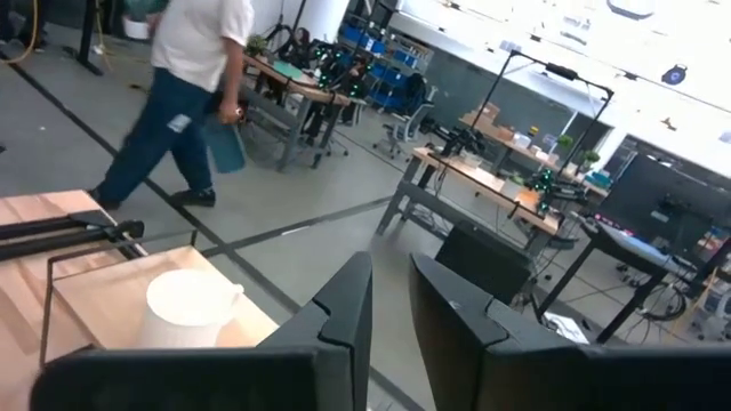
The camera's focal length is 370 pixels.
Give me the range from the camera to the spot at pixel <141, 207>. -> ~2.24 meters
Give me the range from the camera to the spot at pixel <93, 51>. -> ~4.15 meters
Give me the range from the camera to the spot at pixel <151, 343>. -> ~0.40 meters
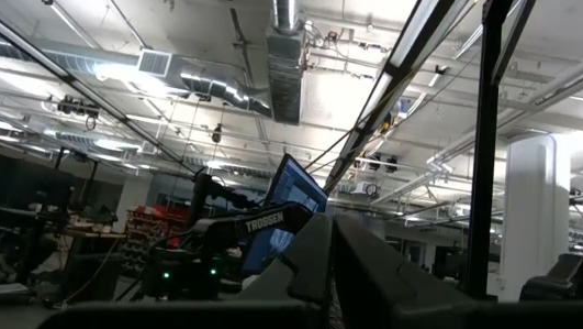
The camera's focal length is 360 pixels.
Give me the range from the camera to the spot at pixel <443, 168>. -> ~4.84 meters
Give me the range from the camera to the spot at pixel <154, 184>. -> ~5.26 meters
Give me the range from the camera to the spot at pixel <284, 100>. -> ~3.78 meters
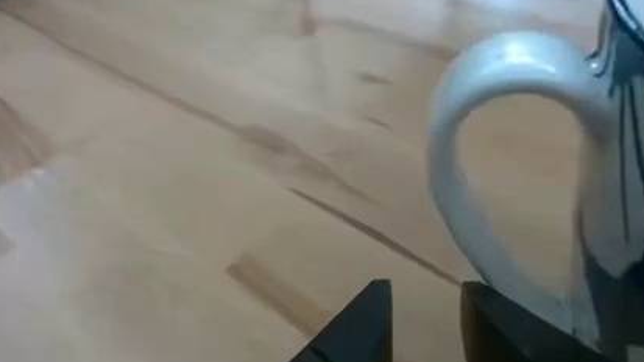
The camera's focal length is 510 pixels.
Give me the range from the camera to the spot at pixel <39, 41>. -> ~0.38 meters
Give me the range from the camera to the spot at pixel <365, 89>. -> ~0.26 meters
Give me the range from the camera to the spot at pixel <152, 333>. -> ~0.17 meters
